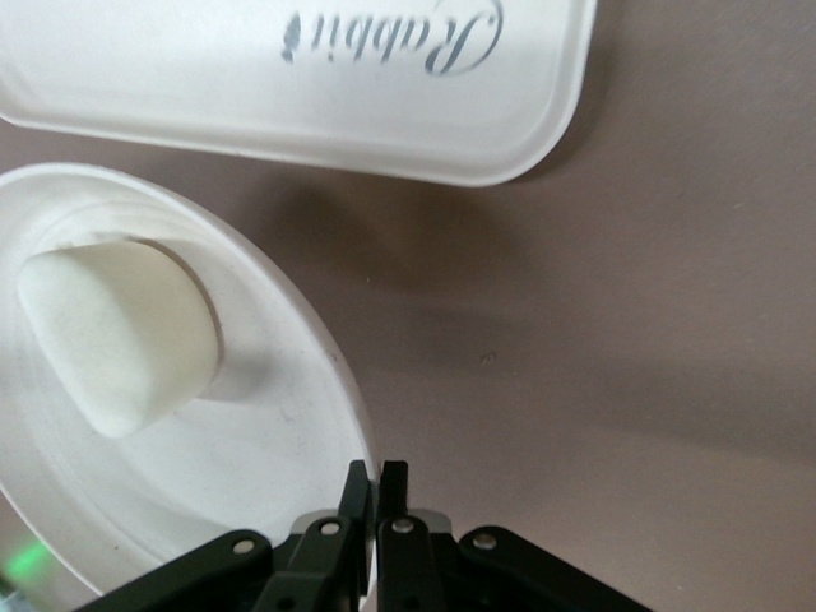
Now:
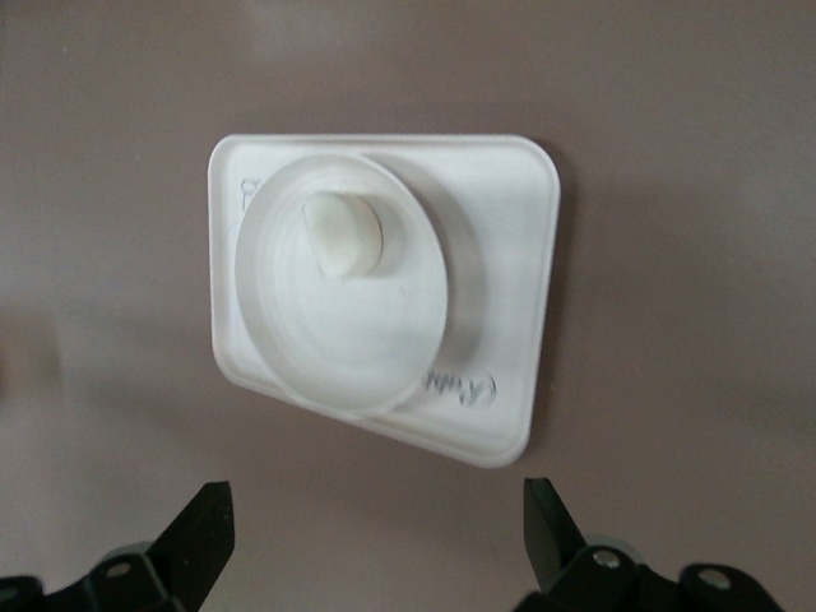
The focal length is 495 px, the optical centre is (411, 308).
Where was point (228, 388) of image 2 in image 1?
[19, 152]
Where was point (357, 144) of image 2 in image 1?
out of view
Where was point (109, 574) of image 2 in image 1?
on the gripper
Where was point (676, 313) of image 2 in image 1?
out of view
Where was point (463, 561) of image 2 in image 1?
[440, 382]
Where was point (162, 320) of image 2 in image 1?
out of view
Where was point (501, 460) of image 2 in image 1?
[517, 176]
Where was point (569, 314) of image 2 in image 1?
out of view
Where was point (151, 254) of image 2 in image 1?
out of view
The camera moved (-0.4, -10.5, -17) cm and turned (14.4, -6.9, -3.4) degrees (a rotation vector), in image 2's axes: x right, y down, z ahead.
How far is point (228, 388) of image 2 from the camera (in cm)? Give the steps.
In image 1: (19, 152)
Lens distortion: small
Without the rotation = (19, 152) rotated by (-14.4, 6.9, 3.4) degrees = (128, 270)
Shift in y = 270 - 388 = -118 px
Pixels from centre = 270 - 308 = -38 px
Depth = (focal length · move down - pixels from centre · move ahead) / shift = (495 · (-10.5) - (-38) · (-17)) / (-118) = (-5197.5 - 646) / (-118) = -5843.5 / (-118) = 49.5 cm
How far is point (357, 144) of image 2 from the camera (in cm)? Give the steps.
In image 1: out of view, so can't triangulate
Estimated depth ≈ 36.6 cm
